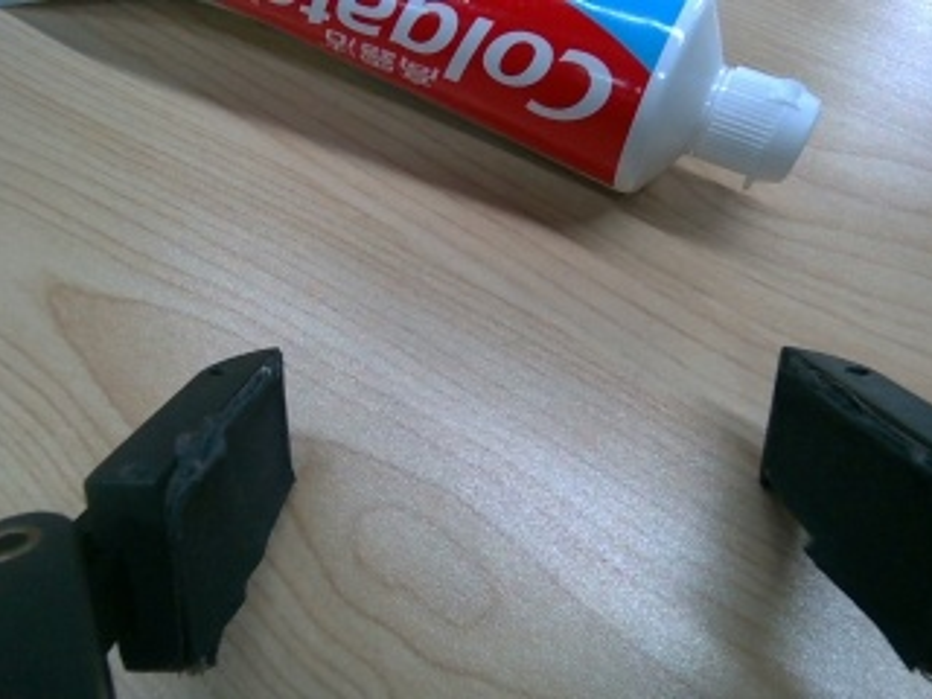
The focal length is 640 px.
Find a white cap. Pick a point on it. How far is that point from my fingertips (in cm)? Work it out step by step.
Where the fingertips would meet: at (520, 386), depth ≈ 11.2 cm
White cap: at (758, 123), depth ≈ 11.0 cm
Forward = object depth - fingertip depth = 11.0 - 11.2 = -0.2 cm
Right of the fingertips ≈ 4.1 cm
Down from the fingertips ≈ -4.6 cm
Distance = sqrt(forward^2 + right^2 + down^2) = sqrt((-0.2)^2 + 4.1^2 + (-4.6)^2) = 6.2 cm
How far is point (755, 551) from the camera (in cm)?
9.8
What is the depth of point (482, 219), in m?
0.131
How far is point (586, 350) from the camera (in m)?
0.116
